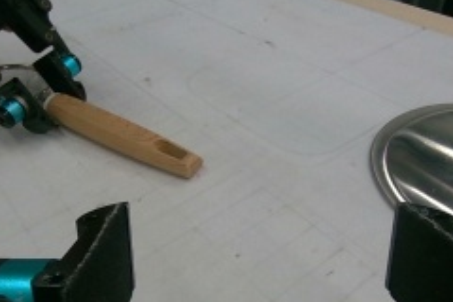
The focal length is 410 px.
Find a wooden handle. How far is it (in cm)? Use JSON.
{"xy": [83, 117], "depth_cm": 26.6}
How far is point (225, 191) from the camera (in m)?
0.236
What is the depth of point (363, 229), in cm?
21.1
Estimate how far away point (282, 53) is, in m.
0.355
